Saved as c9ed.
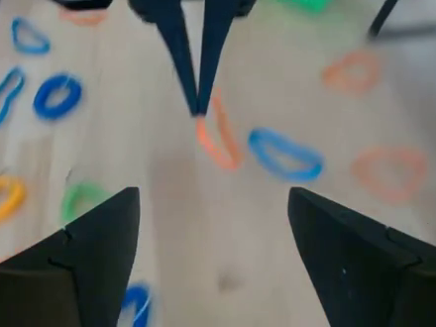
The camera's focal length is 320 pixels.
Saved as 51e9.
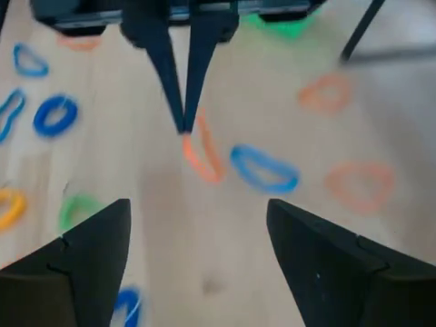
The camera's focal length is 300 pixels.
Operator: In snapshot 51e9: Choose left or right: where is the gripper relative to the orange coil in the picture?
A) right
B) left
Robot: B)
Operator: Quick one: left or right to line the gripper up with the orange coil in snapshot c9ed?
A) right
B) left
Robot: A)
